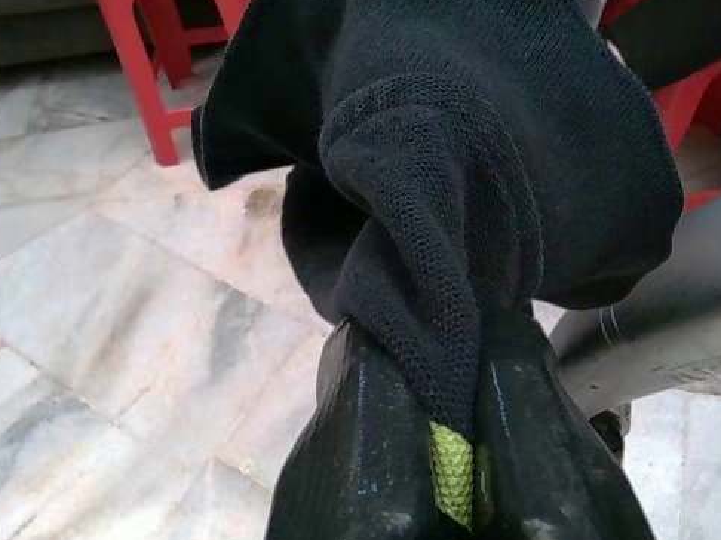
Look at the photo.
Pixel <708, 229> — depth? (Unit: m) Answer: Estimated at 0.312 meters.
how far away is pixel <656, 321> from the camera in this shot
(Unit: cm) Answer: 33.8 centimeters, roughly.
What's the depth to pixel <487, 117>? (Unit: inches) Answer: That's 3.3 inches.
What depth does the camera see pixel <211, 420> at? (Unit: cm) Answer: Roughly 97.4 centimeters.
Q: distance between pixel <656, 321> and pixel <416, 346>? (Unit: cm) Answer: roughly 31.9 centimeters
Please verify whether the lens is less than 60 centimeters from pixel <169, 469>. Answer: No
